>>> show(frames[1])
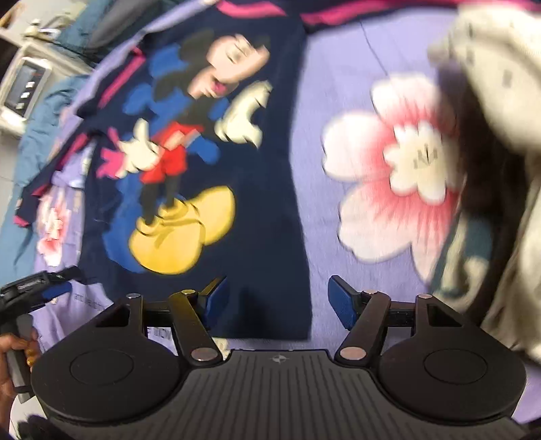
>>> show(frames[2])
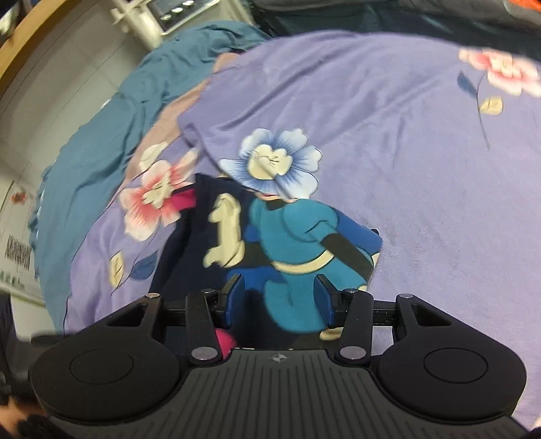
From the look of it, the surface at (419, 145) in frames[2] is 23 cm from the camera.
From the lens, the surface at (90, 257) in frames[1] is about 30 cm away.
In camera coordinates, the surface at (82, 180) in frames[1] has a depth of 35 cm.
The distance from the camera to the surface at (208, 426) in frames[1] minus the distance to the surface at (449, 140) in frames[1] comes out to -11 cm.
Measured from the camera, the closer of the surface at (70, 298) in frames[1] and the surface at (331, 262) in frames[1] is the surface at (331, 262) in frames[1].
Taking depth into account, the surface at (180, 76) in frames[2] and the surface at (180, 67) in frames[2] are 4 cm apart.
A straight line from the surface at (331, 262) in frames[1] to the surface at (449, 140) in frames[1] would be 13 cm long.
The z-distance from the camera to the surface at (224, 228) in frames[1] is 21 cm.
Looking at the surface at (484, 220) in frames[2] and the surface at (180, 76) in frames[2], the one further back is the surface at (180, 76) in frames[2].
